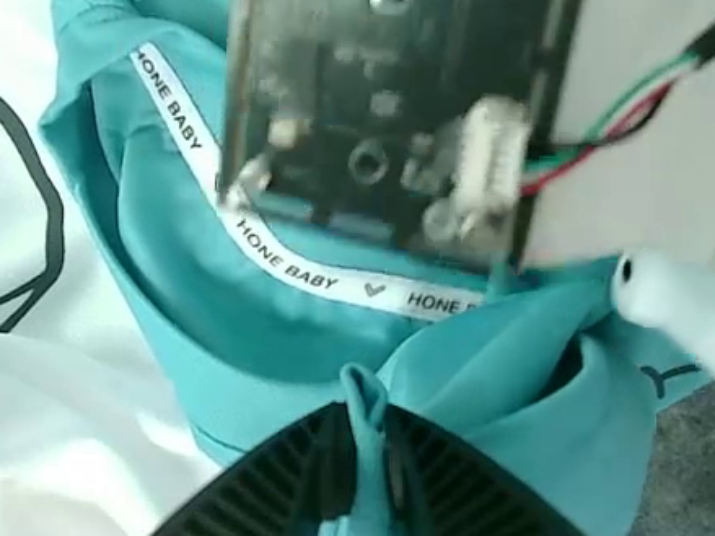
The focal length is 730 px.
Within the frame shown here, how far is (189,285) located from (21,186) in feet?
0.192

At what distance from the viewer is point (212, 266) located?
0.600 feet

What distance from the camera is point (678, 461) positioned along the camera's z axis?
0.218m

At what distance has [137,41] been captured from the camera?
0.166 meters

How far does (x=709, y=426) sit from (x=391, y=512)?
0.137 m

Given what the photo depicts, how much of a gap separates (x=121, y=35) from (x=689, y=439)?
18.9 cm

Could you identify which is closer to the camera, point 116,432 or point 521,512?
point 521,512

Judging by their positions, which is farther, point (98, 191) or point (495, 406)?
point (98, 191)

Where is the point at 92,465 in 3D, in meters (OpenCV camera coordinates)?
(-0.061, 0.046, 0.173)

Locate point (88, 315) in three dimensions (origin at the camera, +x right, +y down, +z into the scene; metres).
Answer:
(-0.070, 0.013, 0.198)

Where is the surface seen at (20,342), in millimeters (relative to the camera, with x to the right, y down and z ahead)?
(-82, 18, 185)

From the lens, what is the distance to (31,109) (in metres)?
0.198

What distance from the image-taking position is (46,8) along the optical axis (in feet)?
0.627

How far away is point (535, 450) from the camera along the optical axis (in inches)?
5.28

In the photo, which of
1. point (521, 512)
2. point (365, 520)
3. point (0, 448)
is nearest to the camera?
point (521, 512)

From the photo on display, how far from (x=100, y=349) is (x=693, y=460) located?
17.5 cm

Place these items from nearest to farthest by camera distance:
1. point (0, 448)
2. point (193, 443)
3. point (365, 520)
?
point (365, 520)
point (0, 448)
point (193, 443)

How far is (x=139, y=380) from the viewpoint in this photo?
0.190m

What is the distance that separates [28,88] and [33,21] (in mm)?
16

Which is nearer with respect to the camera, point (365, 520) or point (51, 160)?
point (365, 520)

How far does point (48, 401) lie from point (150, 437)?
2.5cm

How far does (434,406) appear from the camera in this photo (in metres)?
0.137

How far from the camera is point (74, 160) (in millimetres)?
179
